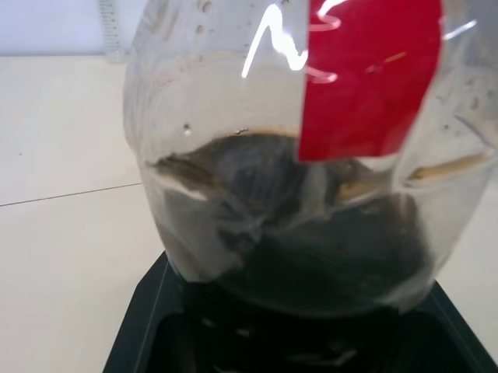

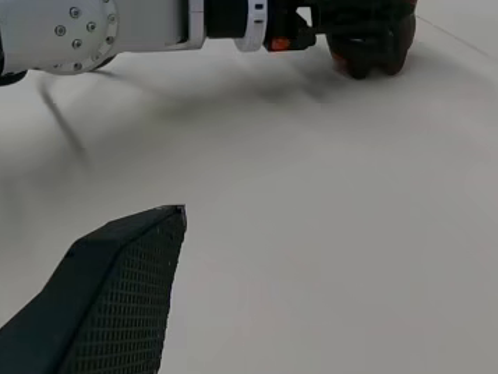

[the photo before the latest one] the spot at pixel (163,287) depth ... 6 cm
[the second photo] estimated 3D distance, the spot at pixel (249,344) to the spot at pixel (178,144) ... 16 cm
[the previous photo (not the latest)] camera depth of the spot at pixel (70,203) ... 20 cm
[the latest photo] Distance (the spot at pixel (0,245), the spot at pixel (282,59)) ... 23 cm
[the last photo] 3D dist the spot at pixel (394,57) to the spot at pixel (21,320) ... 36 cm
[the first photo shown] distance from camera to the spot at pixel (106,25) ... 47 cm
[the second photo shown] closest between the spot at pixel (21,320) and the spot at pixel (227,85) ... The spot at pixel (21,320)
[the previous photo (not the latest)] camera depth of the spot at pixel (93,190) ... 21 cm
